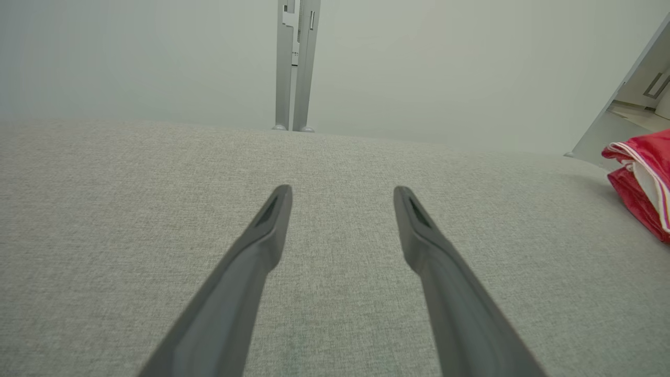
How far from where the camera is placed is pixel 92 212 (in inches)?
7.47

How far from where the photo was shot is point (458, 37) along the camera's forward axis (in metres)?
0.593

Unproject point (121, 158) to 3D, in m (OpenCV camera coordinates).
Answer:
(-0.213, -0.021, 0.248)

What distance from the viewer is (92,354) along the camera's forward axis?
123mm

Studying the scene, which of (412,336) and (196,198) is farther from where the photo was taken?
(196,198)

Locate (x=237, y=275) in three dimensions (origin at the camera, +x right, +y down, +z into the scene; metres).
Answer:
(-0.026, 0.026, 0.068)

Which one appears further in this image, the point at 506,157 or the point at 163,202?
the point at 506,157

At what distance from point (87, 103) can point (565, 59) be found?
3.894ft

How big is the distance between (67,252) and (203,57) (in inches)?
19.19

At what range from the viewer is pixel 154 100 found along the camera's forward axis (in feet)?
1.826

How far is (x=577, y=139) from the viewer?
85.5 cm

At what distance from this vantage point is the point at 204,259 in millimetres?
174

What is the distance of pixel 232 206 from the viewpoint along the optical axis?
0.217 m

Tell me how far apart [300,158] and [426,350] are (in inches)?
8.60

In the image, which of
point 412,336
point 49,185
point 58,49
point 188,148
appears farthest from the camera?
point 58,49

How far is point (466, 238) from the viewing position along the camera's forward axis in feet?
0.754

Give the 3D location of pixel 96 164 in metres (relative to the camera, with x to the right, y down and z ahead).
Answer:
(-0.229, -0.015, 0.235)

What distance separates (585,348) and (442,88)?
623 millimetres

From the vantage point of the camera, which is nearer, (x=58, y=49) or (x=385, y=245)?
(x=385, y=245)

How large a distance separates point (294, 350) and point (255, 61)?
1.853ft

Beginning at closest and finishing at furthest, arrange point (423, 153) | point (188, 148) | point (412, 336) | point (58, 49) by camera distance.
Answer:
point (412, 336), point (188, 148), point (423, 153), point (58, 49)

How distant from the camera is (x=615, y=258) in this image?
0.245 m
